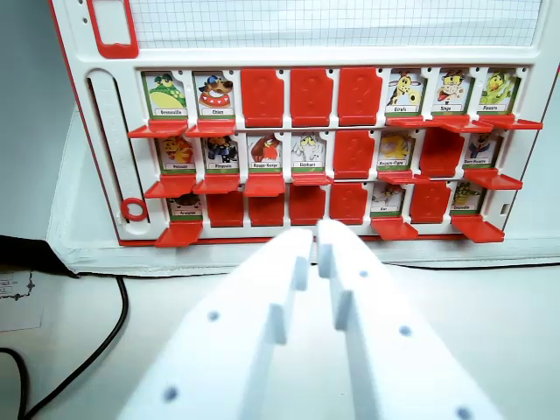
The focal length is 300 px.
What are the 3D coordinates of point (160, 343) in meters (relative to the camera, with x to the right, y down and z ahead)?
(-0.093, 0.112, 0.236)

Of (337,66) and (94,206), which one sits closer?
(337,66)

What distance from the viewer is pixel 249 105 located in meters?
0.205

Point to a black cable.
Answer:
(125, 304)

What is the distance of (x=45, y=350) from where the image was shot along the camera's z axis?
232mm

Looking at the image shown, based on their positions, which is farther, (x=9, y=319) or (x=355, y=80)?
(x=9, y=319)

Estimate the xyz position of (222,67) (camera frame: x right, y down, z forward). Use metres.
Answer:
(-0.038, -0.084, 0.195)

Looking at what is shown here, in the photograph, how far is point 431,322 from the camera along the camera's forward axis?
0.803ft

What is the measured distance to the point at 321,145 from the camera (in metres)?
0.226

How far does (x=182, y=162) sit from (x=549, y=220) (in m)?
0.312

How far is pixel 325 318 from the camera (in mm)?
249

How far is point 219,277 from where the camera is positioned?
26.2 centimetres

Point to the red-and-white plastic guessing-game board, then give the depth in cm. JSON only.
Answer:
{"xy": [514, 122], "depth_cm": 19.8}

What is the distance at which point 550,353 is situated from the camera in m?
0.230

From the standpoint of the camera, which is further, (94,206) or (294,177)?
(94,206)

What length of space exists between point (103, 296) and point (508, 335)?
12.97 inches

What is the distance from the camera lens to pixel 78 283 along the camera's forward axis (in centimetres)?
25.8

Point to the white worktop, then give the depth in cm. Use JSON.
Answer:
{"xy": [507, 333], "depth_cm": 24.0}

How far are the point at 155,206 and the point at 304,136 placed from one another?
126mm

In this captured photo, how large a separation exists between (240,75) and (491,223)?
0.759ft
